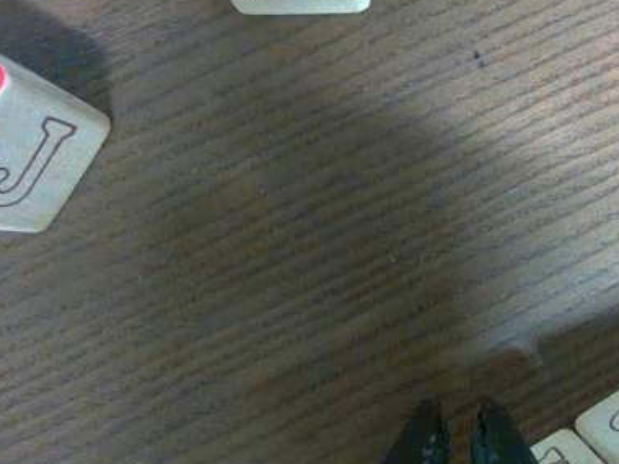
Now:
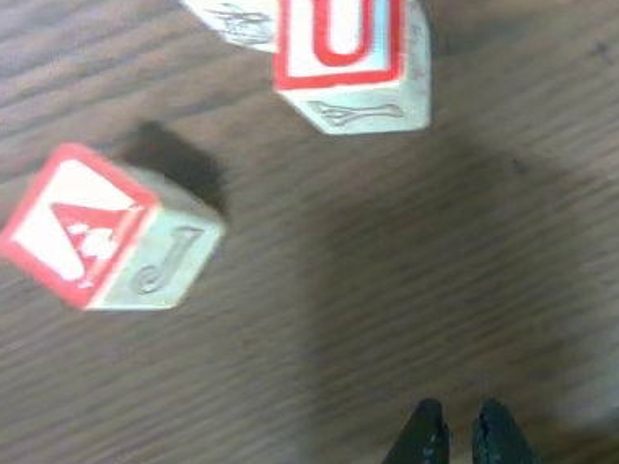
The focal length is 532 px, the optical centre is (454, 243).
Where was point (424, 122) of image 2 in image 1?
[365, 3]
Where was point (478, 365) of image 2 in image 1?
[435, 285]
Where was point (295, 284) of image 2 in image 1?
[208, 198]
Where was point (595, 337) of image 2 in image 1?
[562, 249]
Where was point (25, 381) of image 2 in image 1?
out of view
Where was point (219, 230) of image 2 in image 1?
[99, 129]
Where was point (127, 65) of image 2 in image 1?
out of view
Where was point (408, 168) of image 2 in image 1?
[345, 58]
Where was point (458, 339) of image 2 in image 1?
[412, 257]
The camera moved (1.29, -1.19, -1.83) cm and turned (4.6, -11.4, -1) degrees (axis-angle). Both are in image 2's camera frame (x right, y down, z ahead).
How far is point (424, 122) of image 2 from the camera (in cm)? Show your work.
Match in image 1: (365, 3)
Lens distortion: small
With the camera's turn undone = (365, 3) rotated by (-4.6, 11.4, 1) degrees = (476, 55)
Disparity in y = 55 - 122 = -67 px
Pixels from centre = 55 - 243 = -188 px
Depth = (focal length * move down - pixels from centre * move ahead) / disparity = (532 * (-1.19) - (-188) * (-1.83)) / (-67) = (-633.08 - 344.04) / (-67) = -977.12 / (-67) = 14.6 cm
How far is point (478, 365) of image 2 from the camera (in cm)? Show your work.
Match in image 1: (435, 285)
Lens distortion: small
With the camera's turn undone = (435, 285) rotated by (-4.6, 11.4, 1) degrees = (541, 330)
Disparity in x = 541 - 478 = 63 px
Pixels from centre = 541 - 454 = 87 px
Depth = (focal length * move right - pixels from centre * move ahead) / disparity = (532 * 1.29 - 87 * (-1.83)) / 63 = (686.28 - (-159.21)) / 63 = 845.49 / 63 = 13.4 cm
